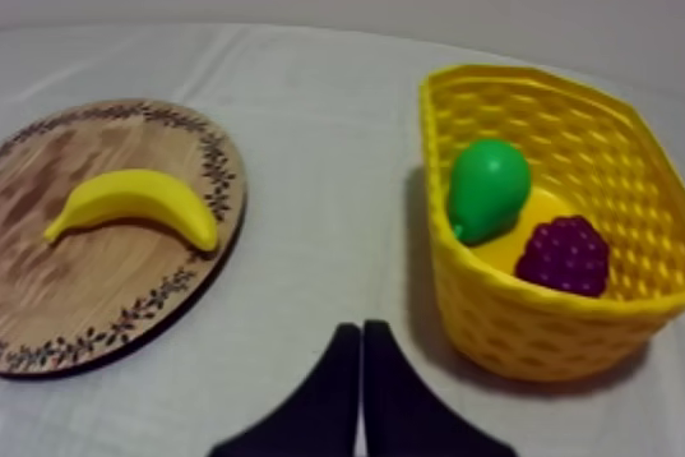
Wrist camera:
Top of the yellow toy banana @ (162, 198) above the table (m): 0.039
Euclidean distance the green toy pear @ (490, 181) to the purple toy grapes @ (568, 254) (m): 0.076
